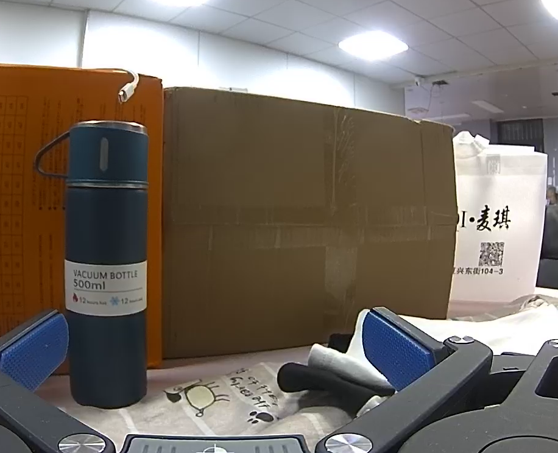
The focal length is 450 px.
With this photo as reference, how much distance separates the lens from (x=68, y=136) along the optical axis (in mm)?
316

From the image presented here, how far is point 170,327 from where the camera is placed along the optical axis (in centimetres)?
43.5

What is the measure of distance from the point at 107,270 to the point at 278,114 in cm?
25.6

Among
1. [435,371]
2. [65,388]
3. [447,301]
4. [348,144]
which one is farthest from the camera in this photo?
[447,301]

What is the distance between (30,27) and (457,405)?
4.19 m

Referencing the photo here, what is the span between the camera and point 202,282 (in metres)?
0.45

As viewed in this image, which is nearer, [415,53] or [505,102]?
[415,53]

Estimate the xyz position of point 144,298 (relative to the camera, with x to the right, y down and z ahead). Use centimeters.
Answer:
(-10.3, 5.7, 33.9)

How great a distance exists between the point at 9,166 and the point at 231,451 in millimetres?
351

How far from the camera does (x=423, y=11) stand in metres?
3.67

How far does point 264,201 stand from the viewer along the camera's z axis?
0.47m

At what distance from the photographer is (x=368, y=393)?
292 mm

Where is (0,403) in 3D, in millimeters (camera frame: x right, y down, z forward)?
(-48, 33, 65)

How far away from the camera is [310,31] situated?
4327mm

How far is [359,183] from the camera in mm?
531

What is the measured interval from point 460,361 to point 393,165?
0.49m

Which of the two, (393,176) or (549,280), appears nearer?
(393,176)
